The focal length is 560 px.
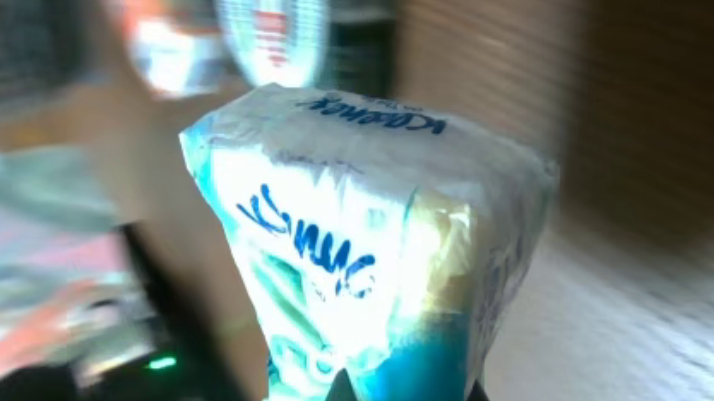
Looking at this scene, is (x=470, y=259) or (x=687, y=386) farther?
(x=687, y=386)

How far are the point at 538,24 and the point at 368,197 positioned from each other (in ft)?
0.240

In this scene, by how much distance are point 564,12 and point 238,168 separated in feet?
0.246

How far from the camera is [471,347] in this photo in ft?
0.230

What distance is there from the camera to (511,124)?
0.134 metres

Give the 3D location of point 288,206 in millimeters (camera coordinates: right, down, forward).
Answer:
(-10, 1, 81)

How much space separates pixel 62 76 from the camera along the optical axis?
1.673 feet

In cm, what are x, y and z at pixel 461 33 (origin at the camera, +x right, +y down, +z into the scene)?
(2.7, -4.2, 14.0)

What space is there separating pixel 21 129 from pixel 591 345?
3.008 ft

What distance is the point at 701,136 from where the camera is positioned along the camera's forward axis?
0.317 feet

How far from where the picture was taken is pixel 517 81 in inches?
5.06

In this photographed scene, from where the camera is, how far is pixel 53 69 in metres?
0.501

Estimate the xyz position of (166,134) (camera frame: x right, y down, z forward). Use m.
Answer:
(-0.131, -0.046, 0.394)

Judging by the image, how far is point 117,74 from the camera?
0.472m

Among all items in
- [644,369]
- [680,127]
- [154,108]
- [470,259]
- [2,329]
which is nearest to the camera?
[470,259]

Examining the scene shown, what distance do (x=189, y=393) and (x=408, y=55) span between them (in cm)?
38.8

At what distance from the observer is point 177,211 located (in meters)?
0.433

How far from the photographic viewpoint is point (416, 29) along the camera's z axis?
0.501 feet

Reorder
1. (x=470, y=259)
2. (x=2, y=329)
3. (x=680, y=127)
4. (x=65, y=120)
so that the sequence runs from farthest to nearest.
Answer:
1. (x=2, y=329)
2. (x=65, y=120)
3. (x=680, y=127)
4. (x=470, y=259)

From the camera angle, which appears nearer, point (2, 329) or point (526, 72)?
point (526, 72)

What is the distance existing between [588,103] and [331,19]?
0.070 m

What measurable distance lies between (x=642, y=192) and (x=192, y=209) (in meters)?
0.333

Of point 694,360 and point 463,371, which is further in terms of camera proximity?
point 694,360
